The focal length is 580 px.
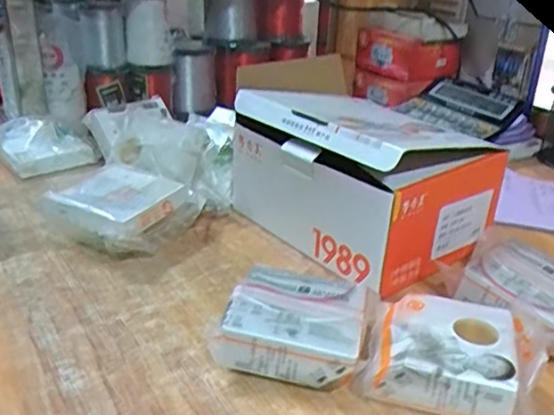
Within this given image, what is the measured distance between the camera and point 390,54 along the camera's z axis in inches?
35.03

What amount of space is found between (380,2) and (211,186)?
1.752ft

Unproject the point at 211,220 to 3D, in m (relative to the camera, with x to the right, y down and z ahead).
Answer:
(-0.065, 0.013, 0.570)

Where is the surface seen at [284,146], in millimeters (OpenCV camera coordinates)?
(7, -53, 501)

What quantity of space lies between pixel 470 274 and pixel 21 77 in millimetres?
626

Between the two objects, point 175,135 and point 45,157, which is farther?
point 45,157

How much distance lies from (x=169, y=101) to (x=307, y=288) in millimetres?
534

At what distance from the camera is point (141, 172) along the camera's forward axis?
1.803ft

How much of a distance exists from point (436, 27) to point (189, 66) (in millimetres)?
373

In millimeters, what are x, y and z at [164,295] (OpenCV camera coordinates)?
(-89, 69, 457)

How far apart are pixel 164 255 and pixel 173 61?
1.362 ft

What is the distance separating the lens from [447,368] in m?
0.346

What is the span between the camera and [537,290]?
418 mm

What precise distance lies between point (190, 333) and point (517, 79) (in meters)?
0.656

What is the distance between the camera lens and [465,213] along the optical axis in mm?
505

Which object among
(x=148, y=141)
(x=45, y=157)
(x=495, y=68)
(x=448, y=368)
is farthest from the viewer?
(x=495, y=68)

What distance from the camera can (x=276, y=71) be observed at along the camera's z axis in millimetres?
579

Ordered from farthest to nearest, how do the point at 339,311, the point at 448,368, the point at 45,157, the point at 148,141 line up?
the point at 45,157 > the point at 148,141 > the point at 339,311 > the point at 448,368

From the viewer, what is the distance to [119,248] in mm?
484

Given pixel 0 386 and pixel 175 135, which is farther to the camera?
pixel 175 135

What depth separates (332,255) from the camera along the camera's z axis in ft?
1.627

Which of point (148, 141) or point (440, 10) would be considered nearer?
point (148, 141)

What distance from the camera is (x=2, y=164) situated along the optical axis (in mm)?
592
